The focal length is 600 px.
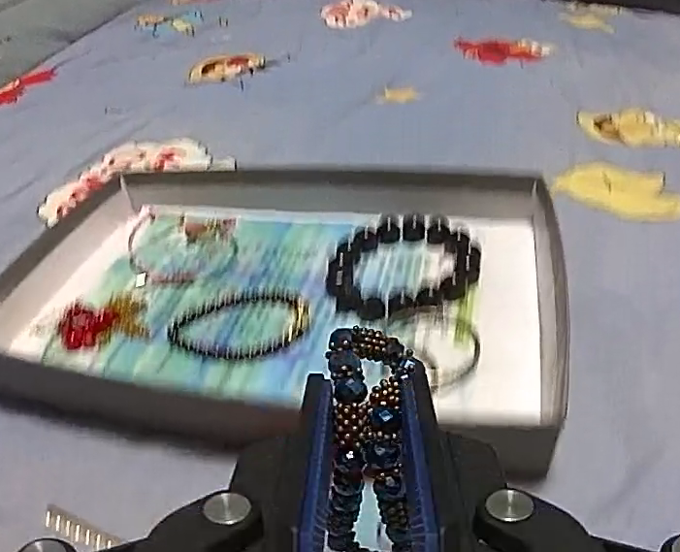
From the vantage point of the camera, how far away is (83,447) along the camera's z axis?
0.805 ft

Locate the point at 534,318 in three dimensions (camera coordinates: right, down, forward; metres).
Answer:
(0.095, 0.021, 0.282)

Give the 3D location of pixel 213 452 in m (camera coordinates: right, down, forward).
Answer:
(-0.053, 0.074, 0.239)

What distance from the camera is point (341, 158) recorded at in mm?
467

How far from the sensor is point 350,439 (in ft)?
0.378

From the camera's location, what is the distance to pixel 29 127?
0.589 meters

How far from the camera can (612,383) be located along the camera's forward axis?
0.242 m

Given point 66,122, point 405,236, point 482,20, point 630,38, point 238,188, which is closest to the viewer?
point 405,236

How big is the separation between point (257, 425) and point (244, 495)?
5.78 inches

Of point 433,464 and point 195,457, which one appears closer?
point 433,464

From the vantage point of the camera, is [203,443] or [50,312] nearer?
[203,443]

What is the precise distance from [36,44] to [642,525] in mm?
1003

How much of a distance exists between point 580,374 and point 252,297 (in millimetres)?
174

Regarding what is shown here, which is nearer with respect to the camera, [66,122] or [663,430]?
[663,430]

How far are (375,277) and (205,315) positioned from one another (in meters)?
0.095

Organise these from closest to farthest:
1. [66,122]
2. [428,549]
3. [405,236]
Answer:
1. [428,549]
2. [405,236]
3. [66,122]

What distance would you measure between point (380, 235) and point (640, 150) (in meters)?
0.246

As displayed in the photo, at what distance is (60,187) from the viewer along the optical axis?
455 millimetres

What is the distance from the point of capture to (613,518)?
0.188m

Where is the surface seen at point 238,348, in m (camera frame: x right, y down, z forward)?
(-0.051, 0.036, 0.294)

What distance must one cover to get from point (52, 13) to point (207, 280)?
86.3 centimetres

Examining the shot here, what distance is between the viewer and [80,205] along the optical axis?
1.234ft

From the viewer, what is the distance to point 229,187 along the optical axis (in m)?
0.394
